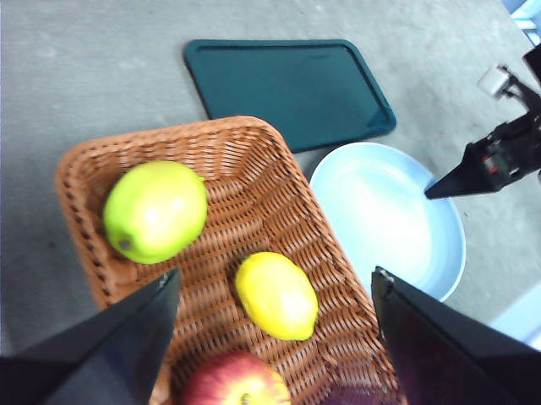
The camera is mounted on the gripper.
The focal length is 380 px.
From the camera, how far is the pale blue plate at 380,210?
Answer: ~468 mm
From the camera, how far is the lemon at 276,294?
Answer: ~300 mm
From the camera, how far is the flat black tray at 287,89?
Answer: ~493 mm
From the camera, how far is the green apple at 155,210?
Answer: ~274 mm
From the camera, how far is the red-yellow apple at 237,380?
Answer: ~271 mm
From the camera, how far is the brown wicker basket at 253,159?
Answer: ~386 mm
